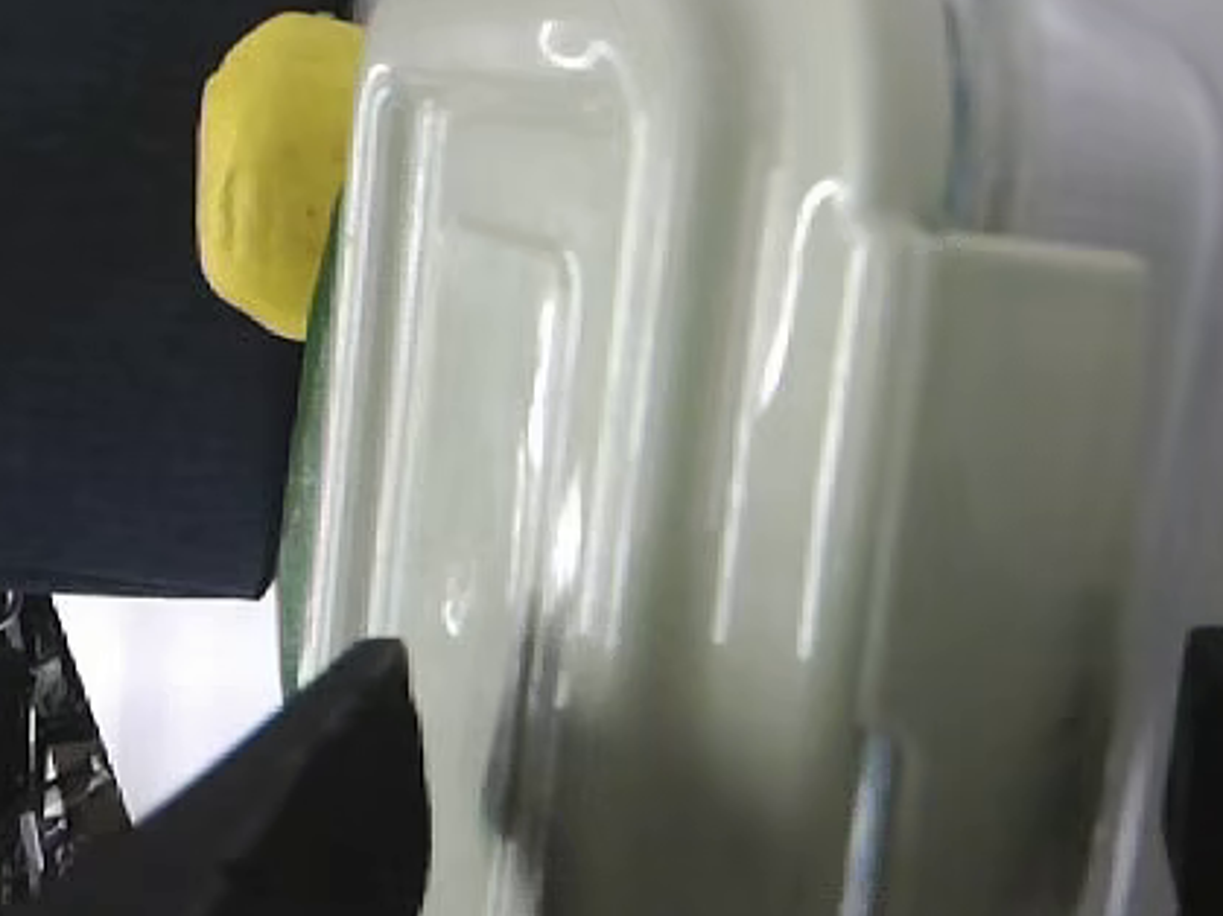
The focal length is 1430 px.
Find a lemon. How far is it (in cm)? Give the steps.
Location: (281, 91)
Edges: (252, 317), (289, 13)
Size in the image = √((289 - 252)² + (317 - 13)²) = 306 px
True size ≈ 6.1 cm
Distance = focal length × true size / size in the image = 1430 × 6.1 / 306 = 28.5 cm
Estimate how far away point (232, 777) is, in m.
0.09
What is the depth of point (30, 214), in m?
0.31
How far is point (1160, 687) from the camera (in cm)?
13.3
